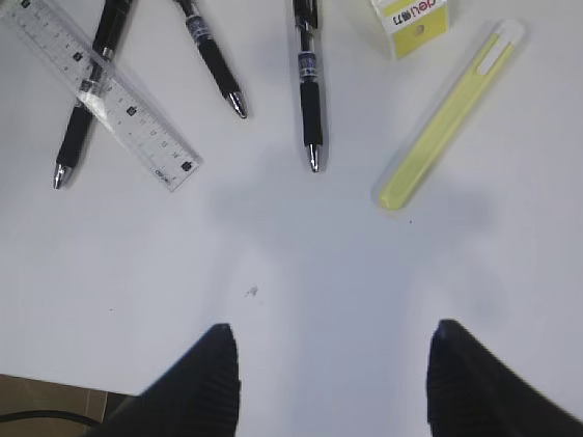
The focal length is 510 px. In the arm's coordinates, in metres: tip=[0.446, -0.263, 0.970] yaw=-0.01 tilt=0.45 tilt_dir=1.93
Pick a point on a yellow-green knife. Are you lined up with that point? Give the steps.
Yellow-green knife: at (494, 54)
Spot straight below the gripper: (377, 268)
Offset right in the picture ≈ 0.067 m
Offset up in the picture ≈ 0.122 m
Picture right, in the arm's axes = (cos(yaw), sin(yaw)) = (cos(-0.01), sin(-0.01)) = (1.000, -0.010)
Picture up, in the arm's axes = (-sin(yaw), cos(yaw)) = (0.010, 1.000)
Move = offset right * picture right + offset up * picture up = 0.067 * (1.000, -0.010) + 0.122 * (0.010, 1.000) = (0.068, 0.121) m
New position = tip + move = (0.446, -0.263) + (0.068, 0.121) = (0.514, -0.142) m
Length of the move = sqrt(0.068^2 + 0.121^2) = 0.139 m
Lined up (within 0.02 m)? 0.139 >= 0.02, so no
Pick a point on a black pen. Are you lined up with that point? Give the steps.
Black pen: at (197, 26)
Spot straight below the gripper: (377, 268)
Offset right in the picture ≈ -0.113 m
Offset up in the picture ≈ 0.151 m
Picture right, in the arm's axes = (cos(yaw), sin(yaw)) = (cos(-0.01), sin(-0.01)) = (1.000, -0.010)
Picture up, in the arm's axes = (-sin(yaw), cos(yaw)) = (0.010, 1.000)
Move = offset right * picture right + offset up * picture up = -0.113 * (1.000, -0.010) + 0.151 * (0.010, 1.000) = (-0.111, 0.152) m
New position = tip + move = (0.446, -0.263) + (-0.111, 0.152) = (0.335, -0.111) m
Length of the move = sqrt((-0.111)^2 + 0.152^2) = 0.188 m
Lined up (within 0.02 m)? 0.188 >= 0.02, so no
